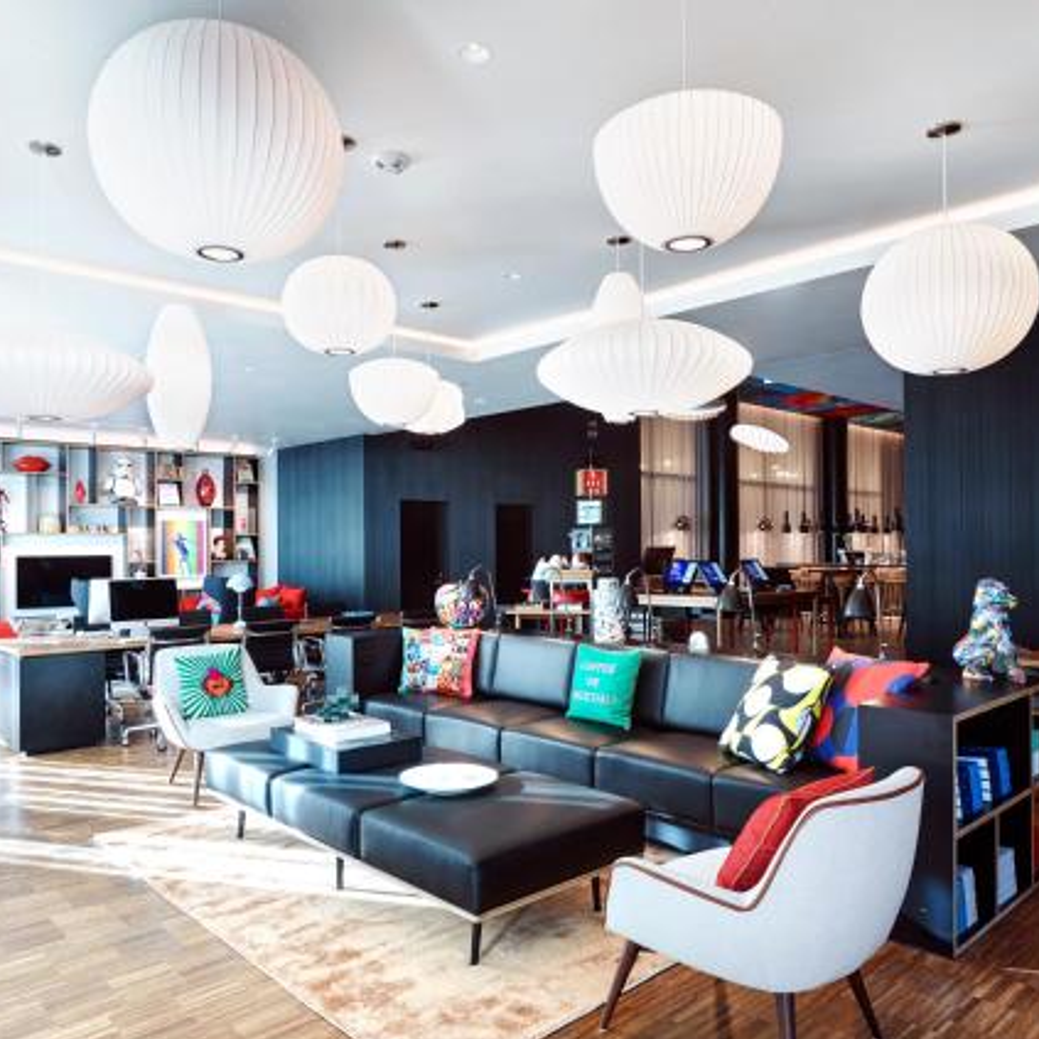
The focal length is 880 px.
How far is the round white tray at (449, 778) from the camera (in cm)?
358.4
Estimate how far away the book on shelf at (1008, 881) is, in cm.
344.5
